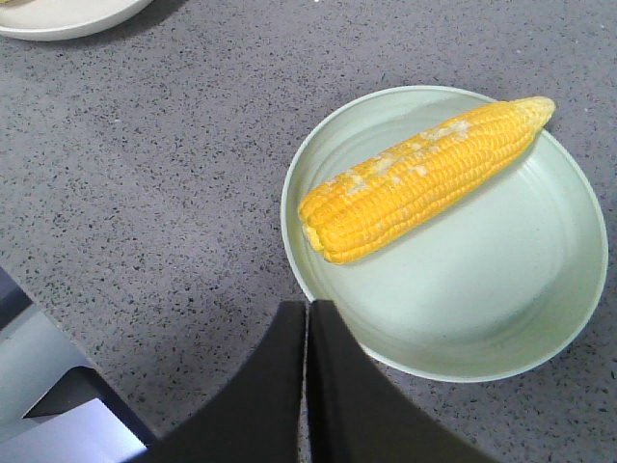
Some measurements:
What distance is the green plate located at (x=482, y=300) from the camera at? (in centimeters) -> 28.5 cm
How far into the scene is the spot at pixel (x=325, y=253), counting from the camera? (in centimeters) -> 27.1 cm
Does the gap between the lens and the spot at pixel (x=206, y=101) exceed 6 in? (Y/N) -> Y
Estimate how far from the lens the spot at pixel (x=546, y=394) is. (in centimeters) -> 26.3 cm
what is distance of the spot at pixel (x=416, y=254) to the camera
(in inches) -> 11.6 in
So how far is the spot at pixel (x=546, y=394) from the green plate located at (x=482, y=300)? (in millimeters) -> 58 mm
